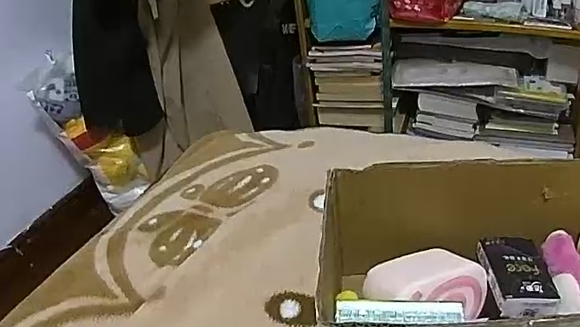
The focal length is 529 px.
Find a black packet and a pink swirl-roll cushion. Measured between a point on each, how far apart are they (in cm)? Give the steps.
Black packet: pixel (518, 277), depth ≈ 33.7 cm
Pink swirl-roll cushion: pixel (426, 277), depth ≈ 33.7 cm
Difference in the image plane ≈ 6.8 cm
Depth difference = 33.7 - 33.7 = 0.0 cm
Distance = √(difference in the image plane² + depth difference²) = √(6.8² + 0.0²) = 6.8 cm
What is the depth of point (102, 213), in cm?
147.3
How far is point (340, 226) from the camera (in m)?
0.404
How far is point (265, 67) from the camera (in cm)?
128.4
